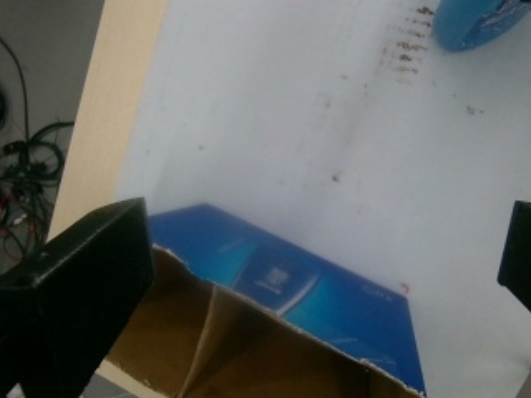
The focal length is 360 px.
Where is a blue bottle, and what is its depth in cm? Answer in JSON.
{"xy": [470, 20], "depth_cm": 26.3}
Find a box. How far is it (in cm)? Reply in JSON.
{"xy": [261, 324], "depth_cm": 38.9}
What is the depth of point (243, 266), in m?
0.288
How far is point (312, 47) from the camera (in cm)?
36.5
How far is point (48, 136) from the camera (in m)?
1.208
